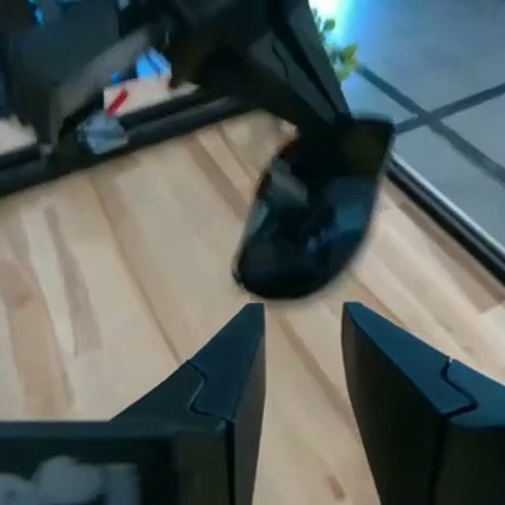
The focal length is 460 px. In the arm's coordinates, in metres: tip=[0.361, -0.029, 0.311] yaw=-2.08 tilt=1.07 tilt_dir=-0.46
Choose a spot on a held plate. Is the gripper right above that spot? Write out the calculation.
Held plate: at (307, 232)
Going straight down, the gripper lands: below the image
Offset right in the image ≈ 0.001 m
Offset up in the image ≈ 0.093 m
Image right, in the arm's axes = (cos(yaw), sin(yaw)) = (cos(-2.08), sin(-2.08)) = (-0.487, -0.873)
Image up, in the arm's axes = (-sin(yaw), cos(yaw)) = (0.873, -0.487)
Move = offset right · image right + offset up · image up = 0.001 · (-0.487, -0.873) + 0.093 · (0.873, -0.487) = (0.081, -0.046) m
New position = tip + move = (0.361, -0.029) + (0.081, -0.046) = (0.442, -0.075) m
Distance to move = √(0.081² + (-0.046)²) = 0.093 m
Lined up (within 0.02 m)? 0.093 ≥ 0.02, so no
